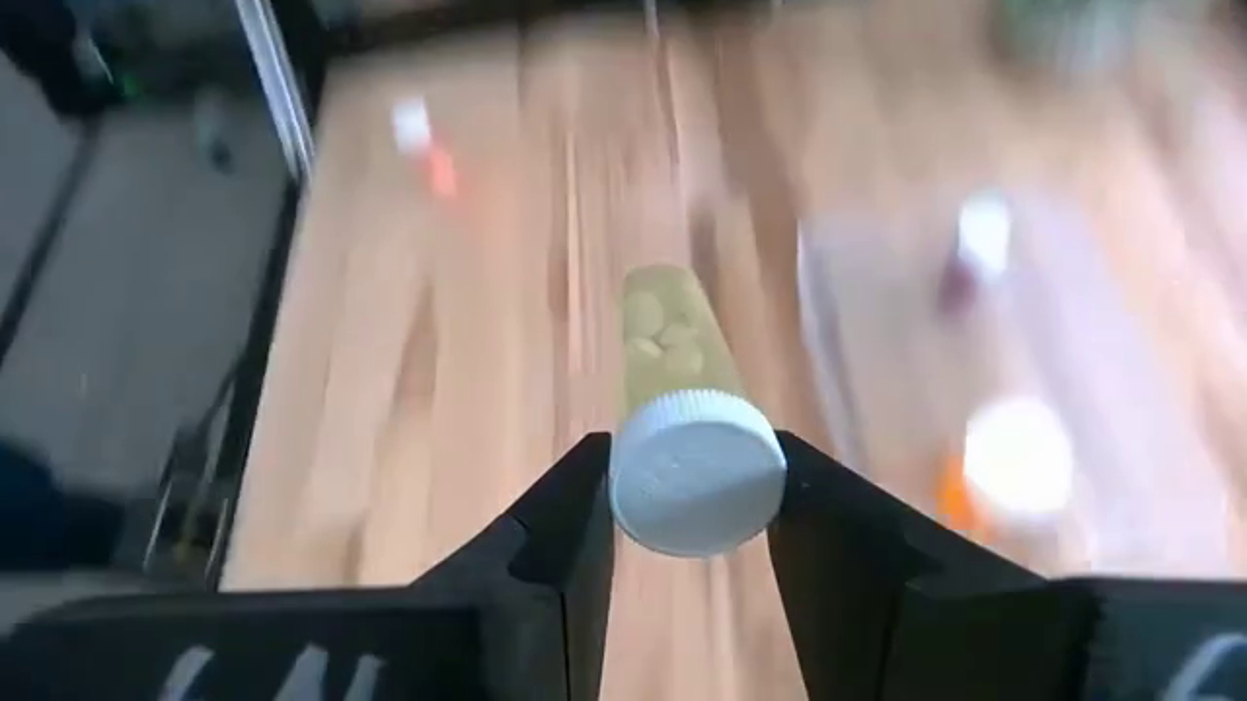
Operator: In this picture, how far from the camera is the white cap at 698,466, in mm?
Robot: around 88 mm
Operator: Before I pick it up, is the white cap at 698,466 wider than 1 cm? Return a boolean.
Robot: true
